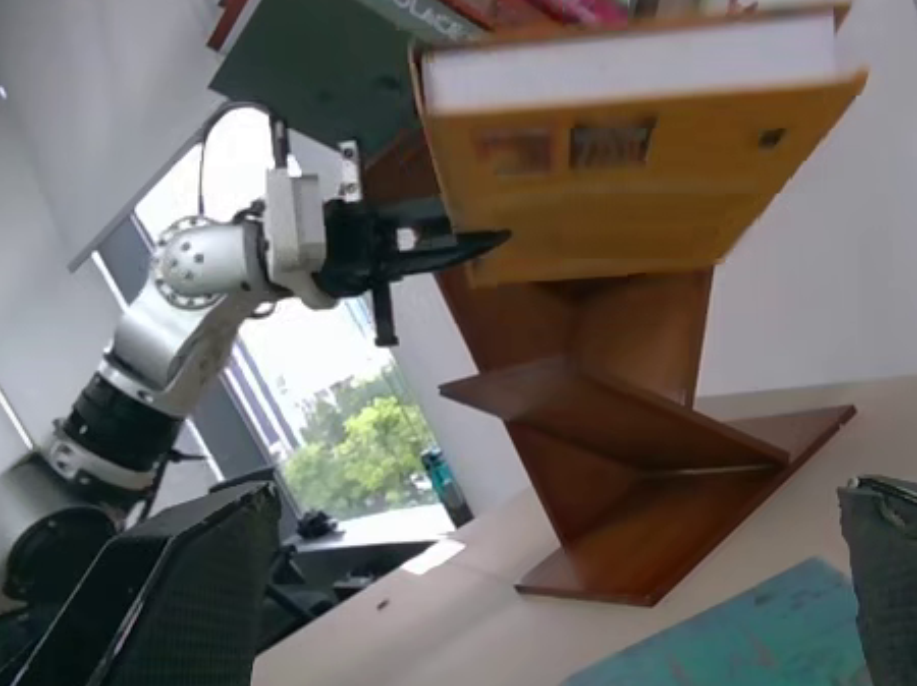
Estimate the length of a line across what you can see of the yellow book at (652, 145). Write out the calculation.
Physical size ≈ 17.0 cm
Edges: (434, 164), (828, 131)
Apparent size = √((828 − 434)² + (164 − 131)²) = 395 px
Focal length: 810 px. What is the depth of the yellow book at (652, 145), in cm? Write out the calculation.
Depth = focal length × physical size / apparent size = 810 × 17.0 / 395 = 34.9 cm
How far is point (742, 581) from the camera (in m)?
0.503
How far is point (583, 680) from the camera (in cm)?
46.1
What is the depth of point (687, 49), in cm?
31.1
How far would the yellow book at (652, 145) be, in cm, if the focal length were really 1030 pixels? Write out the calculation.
Depth = focal length × physical size / apparent size = 1030 × 17.0 / 395 = 44.3 cm
